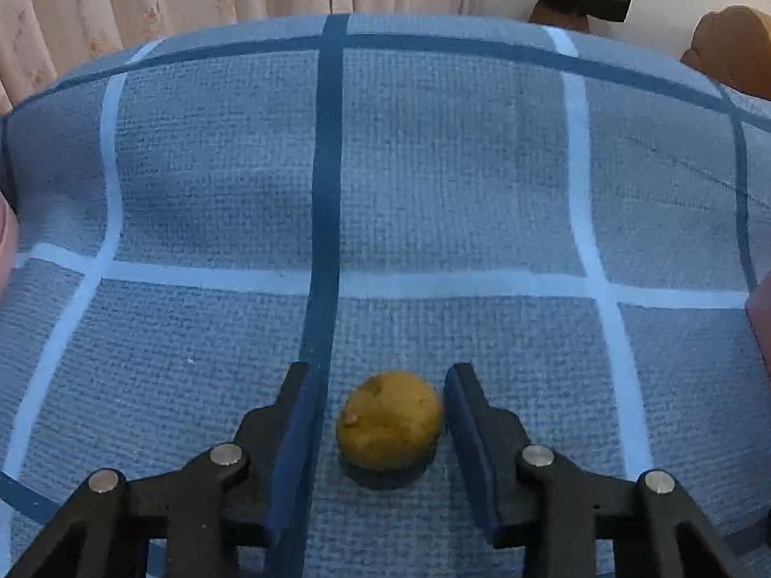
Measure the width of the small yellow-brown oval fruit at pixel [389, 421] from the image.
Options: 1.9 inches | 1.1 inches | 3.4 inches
1.1 inches
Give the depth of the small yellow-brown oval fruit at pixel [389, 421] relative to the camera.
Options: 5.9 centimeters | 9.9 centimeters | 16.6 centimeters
9.9 centimeters
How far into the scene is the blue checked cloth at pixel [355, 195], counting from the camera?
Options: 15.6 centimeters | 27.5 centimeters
15.6 centimeters
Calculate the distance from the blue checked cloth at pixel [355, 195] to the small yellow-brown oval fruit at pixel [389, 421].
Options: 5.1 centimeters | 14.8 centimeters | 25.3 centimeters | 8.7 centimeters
8.7 centimeters
